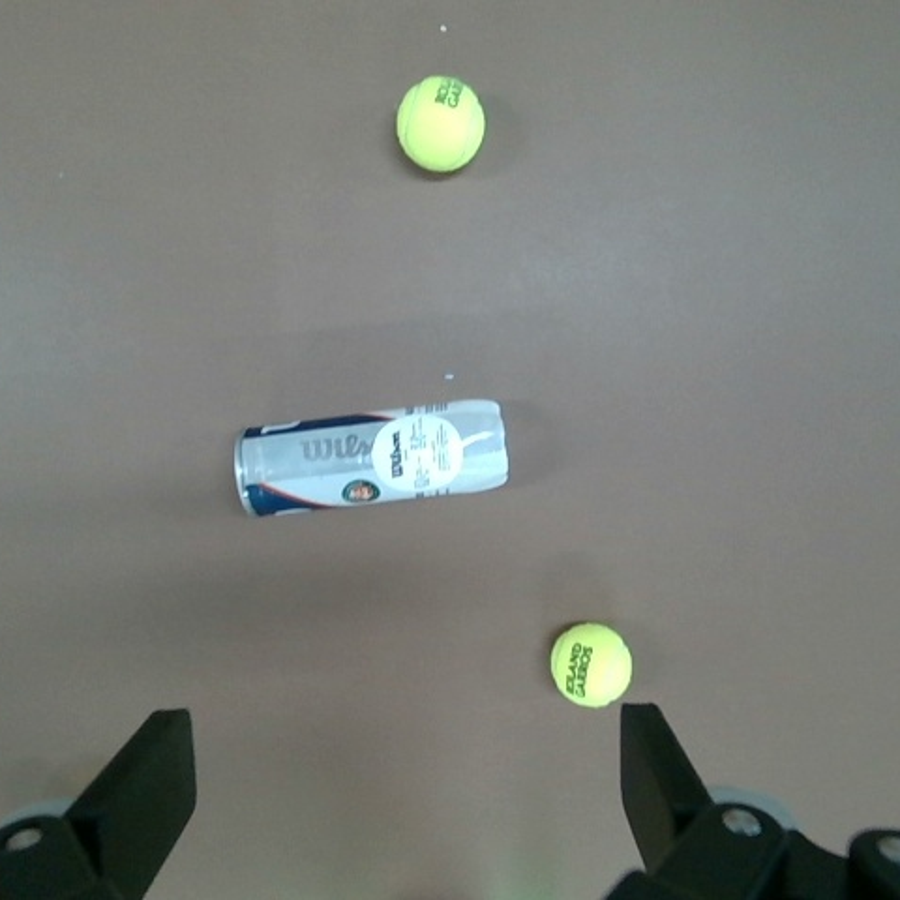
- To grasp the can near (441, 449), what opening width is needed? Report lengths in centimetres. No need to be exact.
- 7 centimetres
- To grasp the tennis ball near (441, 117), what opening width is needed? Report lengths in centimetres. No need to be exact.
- 7 centimetres
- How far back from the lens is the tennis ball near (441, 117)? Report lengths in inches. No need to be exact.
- 21 inches
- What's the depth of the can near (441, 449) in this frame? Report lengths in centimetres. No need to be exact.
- 56 centimetres
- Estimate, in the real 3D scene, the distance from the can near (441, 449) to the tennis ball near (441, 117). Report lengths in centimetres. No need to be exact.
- 25 centimetres
